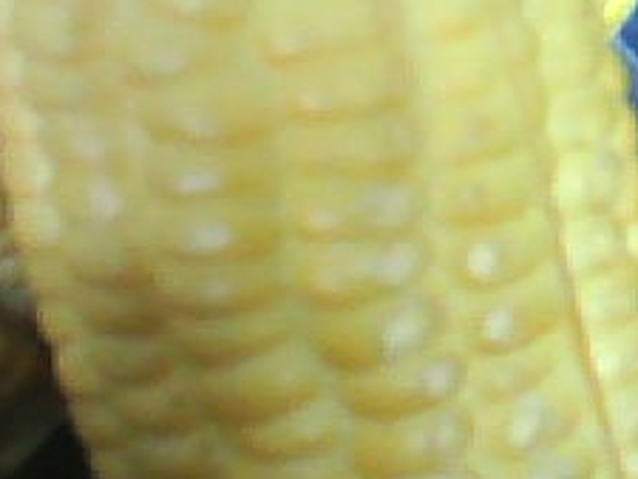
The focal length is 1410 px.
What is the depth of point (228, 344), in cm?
8.1
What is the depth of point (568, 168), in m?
0.086
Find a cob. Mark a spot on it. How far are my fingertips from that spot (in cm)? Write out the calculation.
Where the fingertips would meet: at (434, 469), depth ≈ 12.0 cm
Cob: at (344, 233), depth ≈ 8.0 cm
Forward = object depth - fingertip depth = 8.0 - 12.0 = -4.0 cm
Right of the fingertips ≈ -0.5 cm
Down from the fingertips ≈ -2.3 cm
Straight-line distance = √(forward² + right² + down²) = √((-4.0)² + (-0.5)² + (-2.3)²) = 4.6 cm
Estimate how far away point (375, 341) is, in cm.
8.2
